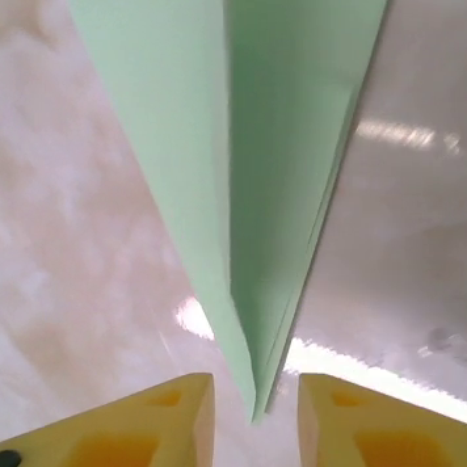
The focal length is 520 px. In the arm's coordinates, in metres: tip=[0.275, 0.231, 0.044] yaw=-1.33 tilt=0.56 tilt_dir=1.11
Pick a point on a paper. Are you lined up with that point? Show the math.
Paper: at (235, 91)
Going straight down, the gripper lands at: (326, 329)
Error right in the image ≈ -0.024 m
Error up in the image ≈ 0.059 m
Image right, in the arm's axes = (cos(yaw), sin(yaw)) = (cos(-1.33), sin(-1.33)) = (0.238, -0.971)
Image up, in the arm's axes = (-sin(yaw), cos(yaw)) = (0.971, 0.238)
Move = error right * image right + error up * image up = -0.024 * (0.238, -0.971) + 0.059 * (0.971, 0.238) = (0.052, 0.037) m
New position = tip + move = (0.275, 0.231) + (0.052, 0.037) = (0.327, 0.268) m
Length of the move = sqrt(0.052^2 + 0.037^2) = 0.064 m
Lined up (within 0.02 m)? 0.064 >= 0.02, so no
